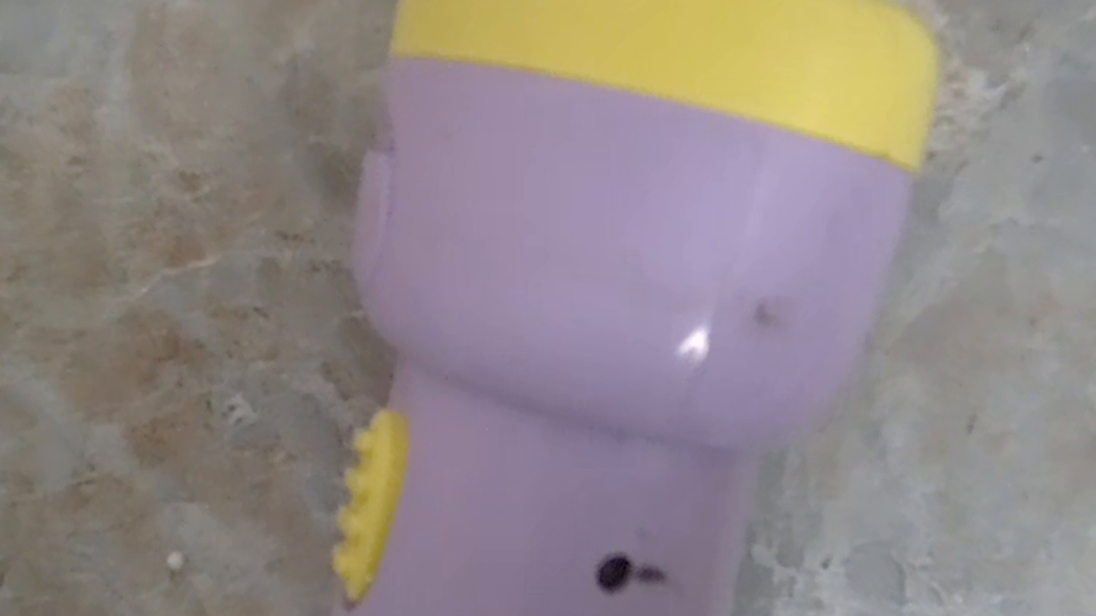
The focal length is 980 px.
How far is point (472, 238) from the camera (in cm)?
7.6
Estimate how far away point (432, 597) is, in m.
0.081
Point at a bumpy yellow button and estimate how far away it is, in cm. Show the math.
Pixel: (375, 473)
Edges: (346, 600), (390, 409)
Span in the image = √((390 − 346)² + (600 − 409)²) = 196 px
Actual span ≈ 1.7 cm
Distance = focal length × actual span / span in the image = 980 × 1.7 / 196 = 8.5 cm
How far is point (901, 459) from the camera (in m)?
0.111
